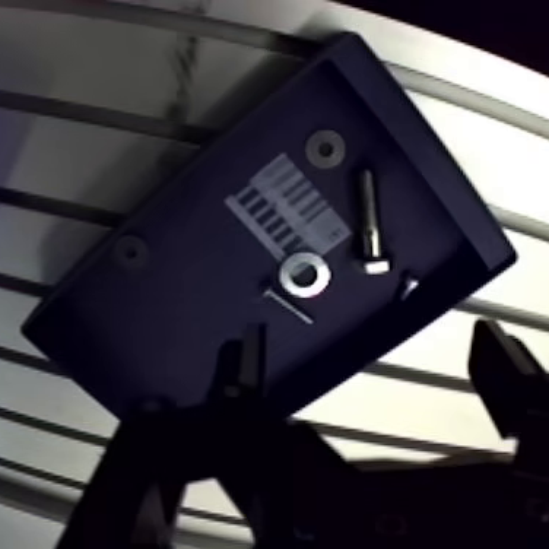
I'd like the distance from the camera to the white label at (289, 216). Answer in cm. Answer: Around 25.6 cm.
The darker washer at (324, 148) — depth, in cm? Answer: 24.2 cm from the camera.
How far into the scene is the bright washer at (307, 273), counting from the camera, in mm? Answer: Approximately 269 mm.
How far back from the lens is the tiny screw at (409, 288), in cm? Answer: 26.7 cm from the camera.
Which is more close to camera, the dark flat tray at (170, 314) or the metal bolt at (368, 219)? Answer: It's the metal bolt.
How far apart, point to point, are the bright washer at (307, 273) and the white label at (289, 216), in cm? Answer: I'd say 3.0 cm.
